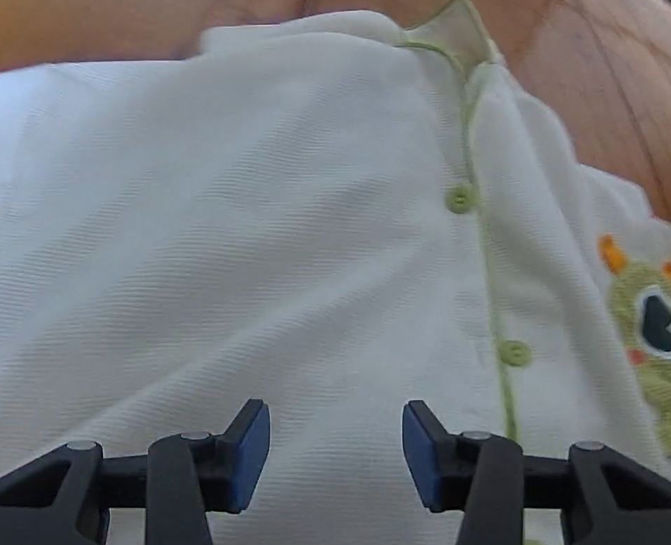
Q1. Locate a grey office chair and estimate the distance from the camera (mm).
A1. not found

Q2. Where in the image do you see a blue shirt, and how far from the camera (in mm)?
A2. not in this picture

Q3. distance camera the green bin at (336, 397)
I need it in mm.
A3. not found

